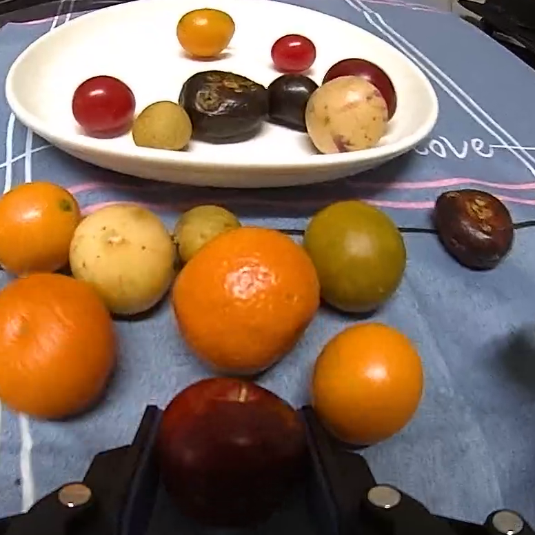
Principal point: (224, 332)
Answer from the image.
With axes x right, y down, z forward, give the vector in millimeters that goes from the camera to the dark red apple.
[1, 31, 90]
